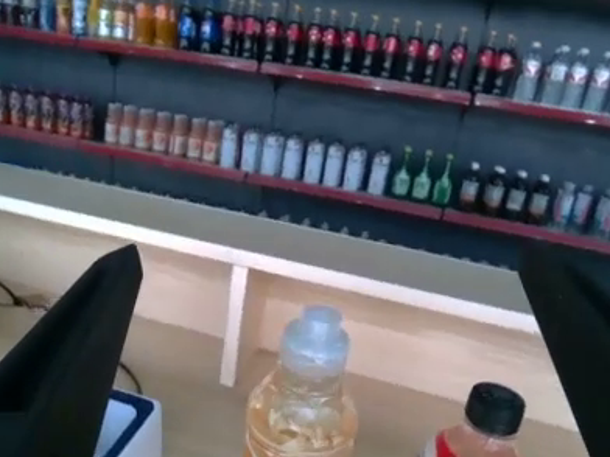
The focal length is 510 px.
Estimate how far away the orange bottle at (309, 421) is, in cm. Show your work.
Actual size ≈ 6.4 cm
Edge pixels: (247, 417), (357, 425)
Size in the image = √((357 − 247)² + (425 − 417)²) = 110 px
Depth = focal length × actual size ÷ size in the image = 510 × 6.4 ÷ 110 = 29.7 cm
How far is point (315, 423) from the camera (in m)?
0.278
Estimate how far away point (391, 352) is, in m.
0.625
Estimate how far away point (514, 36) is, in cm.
187.9
